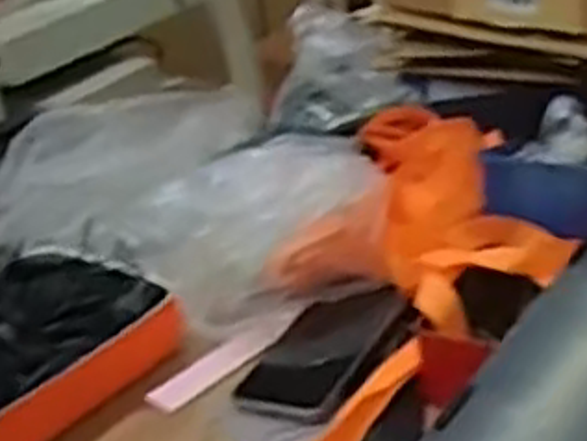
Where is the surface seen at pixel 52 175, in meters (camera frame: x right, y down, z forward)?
(-0.230, -0.045, 1.127)

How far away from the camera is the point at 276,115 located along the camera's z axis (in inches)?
45.91

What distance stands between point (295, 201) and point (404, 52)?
217 mm

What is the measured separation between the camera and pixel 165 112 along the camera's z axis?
1159mm

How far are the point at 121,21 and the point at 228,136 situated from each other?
0.374 m

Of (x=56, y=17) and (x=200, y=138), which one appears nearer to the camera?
(x=200, y=138)

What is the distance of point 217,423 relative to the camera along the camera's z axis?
79.8 cm

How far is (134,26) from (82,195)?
0.440 m

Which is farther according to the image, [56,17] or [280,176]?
[56,17]

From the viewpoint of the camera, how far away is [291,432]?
764 mm

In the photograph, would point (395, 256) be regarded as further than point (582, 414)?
Yes

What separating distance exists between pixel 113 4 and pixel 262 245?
2.032ft

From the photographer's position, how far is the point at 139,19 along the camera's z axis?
1.485 metres

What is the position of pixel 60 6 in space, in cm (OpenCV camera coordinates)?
(-27.6, -25.6, 137.2)

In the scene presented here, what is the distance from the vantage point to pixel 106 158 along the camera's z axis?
3.735ft

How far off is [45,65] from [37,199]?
349mm

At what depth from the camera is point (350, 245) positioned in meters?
0.890

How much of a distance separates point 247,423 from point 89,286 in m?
0.179

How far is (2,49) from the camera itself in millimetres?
1323

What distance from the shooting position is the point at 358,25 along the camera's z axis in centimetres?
111.5

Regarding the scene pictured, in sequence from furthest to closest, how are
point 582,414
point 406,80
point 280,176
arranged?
point 406,80 > point 280,176 > point 582,414

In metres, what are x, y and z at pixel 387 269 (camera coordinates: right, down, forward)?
(0.075, 0.039, 0.893)

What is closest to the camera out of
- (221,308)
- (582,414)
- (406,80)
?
(582,414)
